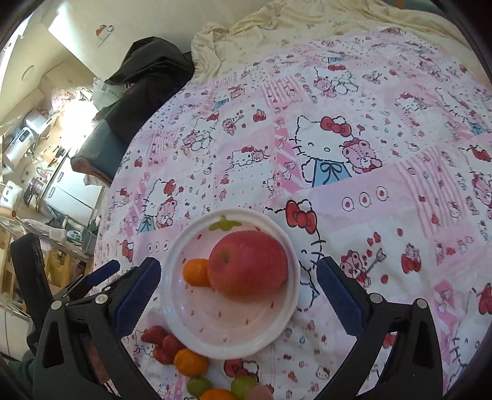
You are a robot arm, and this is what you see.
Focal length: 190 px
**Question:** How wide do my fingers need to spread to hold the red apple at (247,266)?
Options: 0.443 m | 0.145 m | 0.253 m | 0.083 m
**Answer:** 0.083 m

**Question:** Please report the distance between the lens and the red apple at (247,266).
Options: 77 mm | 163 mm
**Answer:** 163 mm

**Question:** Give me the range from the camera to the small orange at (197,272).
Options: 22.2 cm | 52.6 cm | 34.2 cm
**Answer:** 22.2 cm

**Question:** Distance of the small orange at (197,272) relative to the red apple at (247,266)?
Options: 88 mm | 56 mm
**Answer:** 88 mm

